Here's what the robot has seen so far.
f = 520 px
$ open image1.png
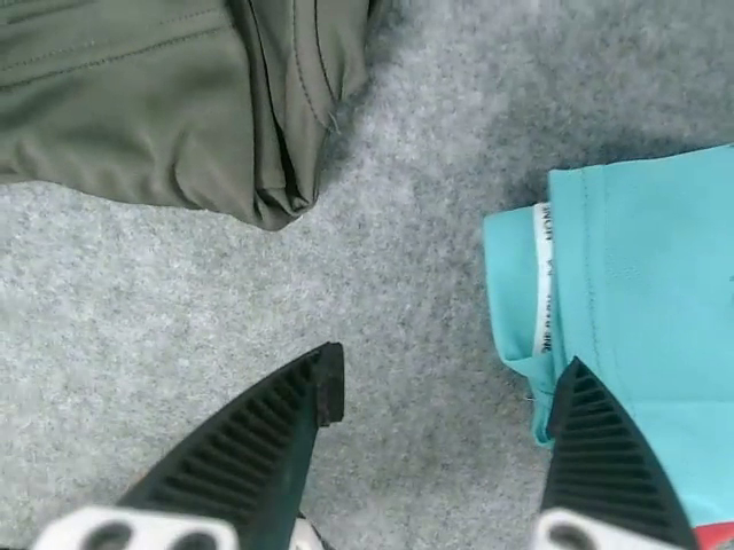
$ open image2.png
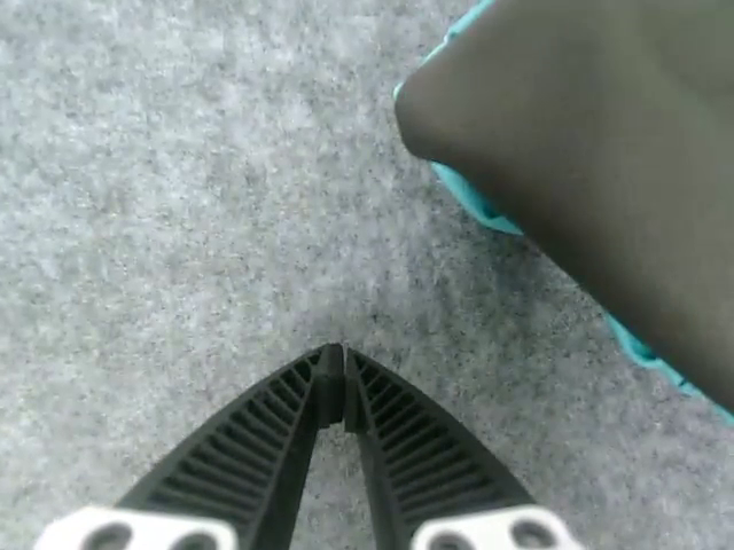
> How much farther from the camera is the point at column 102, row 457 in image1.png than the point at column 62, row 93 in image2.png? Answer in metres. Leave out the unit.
0.125
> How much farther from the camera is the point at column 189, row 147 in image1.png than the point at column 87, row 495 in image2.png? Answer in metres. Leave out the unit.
0.059
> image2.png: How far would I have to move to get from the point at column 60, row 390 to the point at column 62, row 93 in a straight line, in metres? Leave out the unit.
0.079
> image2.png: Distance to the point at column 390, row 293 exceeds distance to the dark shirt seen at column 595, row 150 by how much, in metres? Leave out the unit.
0.058
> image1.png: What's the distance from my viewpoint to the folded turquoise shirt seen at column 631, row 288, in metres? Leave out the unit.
0.176
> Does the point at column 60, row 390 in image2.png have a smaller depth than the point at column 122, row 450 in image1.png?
Yes
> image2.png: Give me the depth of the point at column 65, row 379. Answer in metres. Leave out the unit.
0.130
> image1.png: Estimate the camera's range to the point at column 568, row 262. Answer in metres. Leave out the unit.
0.175
